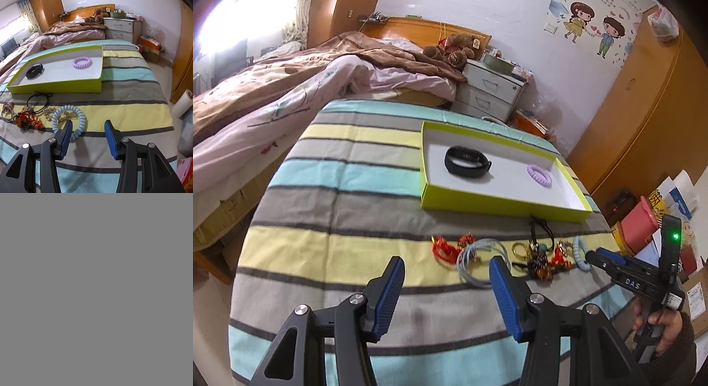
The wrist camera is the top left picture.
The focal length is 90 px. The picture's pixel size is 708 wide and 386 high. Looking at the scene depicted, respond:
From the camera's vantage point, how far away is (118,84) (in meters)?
0.17

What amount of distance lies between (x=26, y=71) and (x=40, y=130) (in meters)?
0.26

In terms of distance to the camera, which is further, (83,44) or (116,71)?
(83,44)

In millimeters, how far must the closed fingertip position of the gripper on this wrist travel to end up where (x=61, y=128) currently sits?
43

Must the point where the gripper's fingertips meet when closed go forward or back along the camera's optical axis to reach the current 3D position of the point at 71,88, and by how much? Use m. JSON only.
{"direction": "forward", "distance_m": 0.030}

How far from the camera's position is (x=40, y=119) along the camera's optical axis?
140 mm

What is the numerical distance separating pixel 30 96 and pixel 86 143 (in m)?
0.16

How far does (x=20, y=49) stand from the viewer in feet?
3.11

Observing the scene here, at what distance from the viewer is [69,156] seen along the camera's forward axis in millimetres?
101

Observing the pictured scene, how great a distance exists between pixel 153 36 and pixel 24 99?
5.082 ft

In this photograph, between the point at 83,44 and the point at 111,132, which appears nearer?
the point at 111,132

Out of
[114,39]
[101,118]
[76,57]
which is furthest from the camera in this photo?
[114,39]

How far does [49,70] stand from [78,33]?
32.60 inches

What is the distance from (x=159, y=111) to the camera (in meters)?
0.13

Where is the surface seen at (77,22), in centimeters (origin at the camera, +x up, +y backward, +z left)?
(135.7, -123.4, 30.4)

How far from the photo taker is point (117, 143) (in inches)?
2.84

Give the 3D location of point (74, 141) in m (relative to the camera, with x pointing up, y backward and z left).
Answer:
(-0.063, -0.115, 0.031)

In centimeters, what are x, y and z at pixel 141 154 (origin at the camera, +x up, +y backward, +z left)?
(-5.2, -6.3, -4.3)

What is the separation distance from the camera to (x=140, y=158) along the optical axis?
91mm

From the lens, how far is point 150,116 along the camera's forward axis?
0.13 m

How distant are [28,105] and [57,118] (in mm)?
81

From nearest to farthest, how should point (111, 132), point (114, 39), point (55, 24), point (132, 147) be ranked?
point (132, 147), point (111, 132), point (114, 39), point (55, 24)

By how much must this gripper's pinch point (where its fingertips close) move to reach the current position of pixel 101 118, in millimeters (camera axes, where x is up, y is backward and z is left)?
(9, -8, -19)

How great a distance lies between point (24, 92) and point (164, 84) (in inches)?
47.70

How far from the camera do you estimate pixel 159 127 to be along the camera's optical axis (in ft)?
0.37

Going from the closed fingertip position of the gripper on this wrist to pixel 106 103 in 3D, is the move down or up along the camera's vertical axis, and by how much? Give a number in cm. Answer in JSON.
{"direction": "up", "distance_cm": 2.9}

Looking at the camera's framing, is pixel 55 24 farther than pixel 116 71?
Yes
